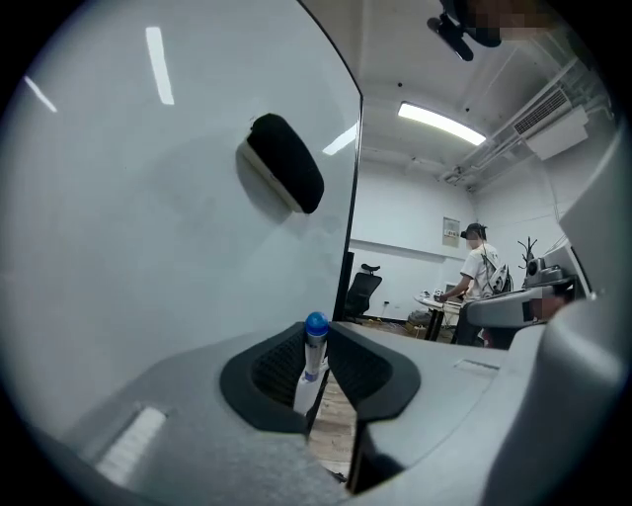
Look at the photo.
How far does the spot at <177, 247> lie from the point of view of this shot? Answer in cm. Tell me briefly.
Roughly 9.6 centimeters from the viewpoint.
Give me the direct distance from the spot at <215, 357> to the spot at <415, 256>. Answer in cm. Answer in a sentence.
That's roughly 307.3 centimeters.
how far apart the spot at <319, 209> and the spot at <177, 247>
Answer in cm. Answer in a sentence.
I'd say 21.7 centimeters.
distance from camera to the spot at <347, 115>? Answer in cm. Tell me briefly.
About 30.6 centimeters from the camera.
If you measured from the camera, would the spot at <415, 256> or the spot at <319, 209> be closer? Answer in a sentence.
That would be the spot at <319, 209>.
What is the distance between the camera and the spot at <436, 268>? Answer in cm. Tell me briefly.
Approximately 238.9 centimeters.
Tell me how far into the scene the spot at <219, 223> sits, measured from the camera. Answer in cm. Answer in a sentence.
The camera is 12.5 centimeters from the spot at <219, 223>.
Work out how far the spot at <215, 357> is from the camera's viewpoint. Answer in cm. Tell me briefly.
Maybe 12.6 centimeters.
